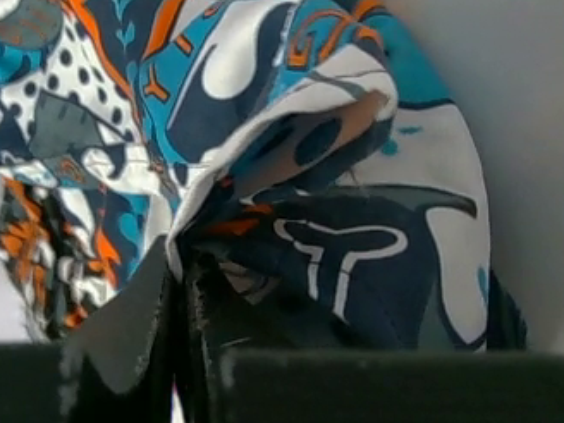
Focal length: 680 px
range delta the point at [45, 71] minus the point at [257, 406] (millimetres) ... 350
the point at [88, 9] camera depth (millimetres) ... 340
the point at [30, 294] camera range (millimetres) ... 695
farthest of the point at [30, 26] and the point at [518, 267] ... point at [30, 26]
depth of the point at [403, 411] (millimetres) ... 37
